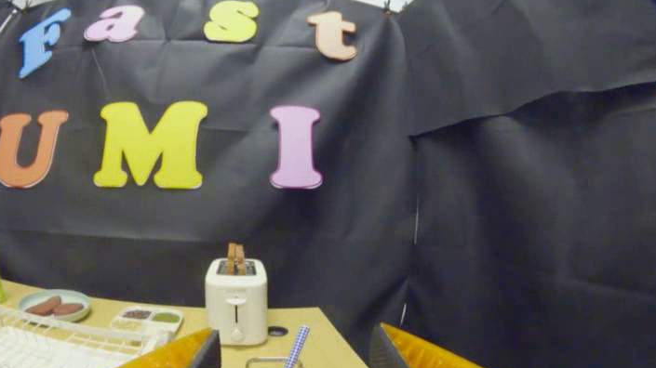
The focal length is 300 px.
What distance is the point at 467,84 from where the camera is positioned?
79.9cm

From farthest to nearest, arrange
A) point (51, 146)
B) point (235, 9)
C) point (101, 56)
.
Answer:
point (235, 9) > point (101, 56) > point (51, 146)

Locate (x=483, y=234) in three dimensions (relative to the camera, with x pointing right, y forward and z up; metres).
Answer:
(0.419, 0.714, -0.141)

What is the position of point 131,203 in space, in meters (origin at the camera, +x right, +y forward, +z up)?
(-0.576, 0.749, -0.050)

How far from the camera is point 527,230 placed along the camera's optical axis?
0.578m

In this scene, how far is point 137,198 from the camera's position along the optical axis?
757 millimetres

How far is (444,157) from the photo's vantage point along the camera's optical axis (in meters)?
0.910

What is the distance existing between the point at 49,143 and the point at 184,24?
674mm

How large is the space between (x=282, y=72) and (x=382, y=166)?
0.505m

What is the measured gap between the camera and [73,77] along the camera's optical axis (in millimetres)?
689

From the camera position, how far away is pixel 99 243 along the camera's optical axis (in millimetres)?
690

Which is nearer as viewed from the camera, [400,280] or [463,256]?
[463,256]

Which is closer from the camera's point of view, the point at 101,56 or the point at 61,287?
the point at 61,287

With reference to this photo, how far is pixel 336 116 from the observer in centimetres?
98.5

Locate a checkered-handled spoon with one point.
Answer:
(294, 354)

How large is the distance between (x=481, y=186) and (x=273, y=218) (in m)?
0.617

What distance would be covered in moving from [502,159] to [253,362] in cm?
74.4

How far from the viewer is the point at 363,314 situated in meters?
0.944
